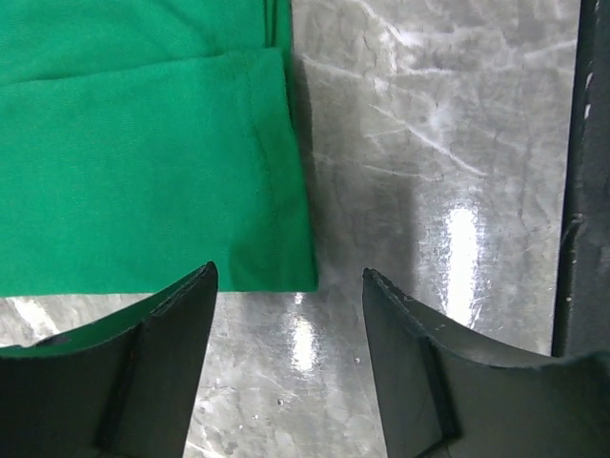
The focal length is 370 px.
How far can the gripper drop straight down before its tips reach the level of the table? I'd estimate 2.3 cm.
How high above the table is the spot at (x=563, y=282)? It's 0.0 cm up.
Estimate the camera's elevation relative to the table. The camera is at 16.5 cm.
